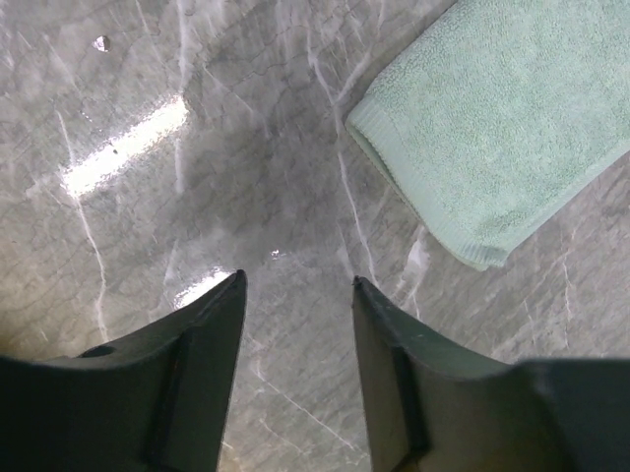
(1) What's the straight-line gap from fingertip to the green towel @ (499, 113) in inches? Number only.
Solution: 5.6
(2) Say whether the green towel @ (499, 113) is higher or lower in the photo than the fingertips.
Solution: higher
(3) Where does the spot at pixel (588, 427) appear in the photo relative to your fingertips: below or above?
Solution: below
